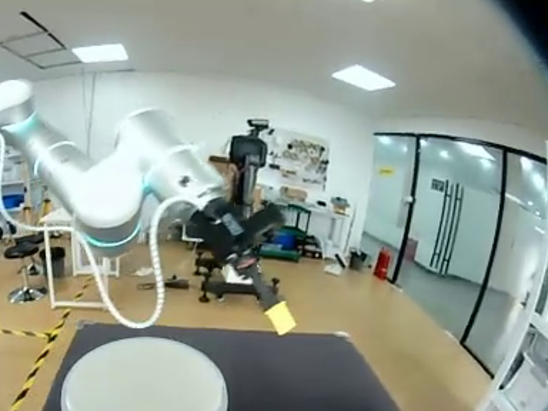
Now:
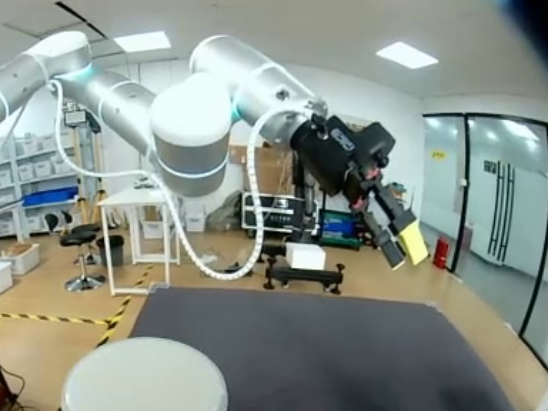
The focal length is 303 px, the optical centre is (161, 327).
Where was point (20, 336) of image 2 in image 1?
out of view
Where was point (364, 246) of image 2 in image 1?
[303, 257]
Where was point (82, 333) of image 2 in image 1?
[24, 345]
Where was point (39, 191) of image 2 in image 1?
out of view
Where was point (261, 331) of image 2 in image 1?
hidden
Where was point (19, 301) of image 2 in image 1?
out of view
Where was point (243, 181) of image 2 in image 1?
hidden
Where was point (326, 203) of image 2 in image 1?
hidden
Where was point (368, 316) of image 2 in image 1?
[271, 349]
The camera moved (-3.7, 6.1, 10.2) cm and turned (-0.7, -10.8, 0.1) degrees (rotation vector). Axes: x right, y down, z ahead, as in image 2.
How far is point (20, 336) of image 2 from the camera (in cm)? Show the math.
In image 1: out of view, so can't triangulate
Depth by eye ≈ 183.7 cm
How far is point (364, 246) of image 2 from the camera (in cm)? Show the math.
In image 1: (303, 257)
Lens distortion: too large to triangulate
Depth by eye ≈ 325.5 cm
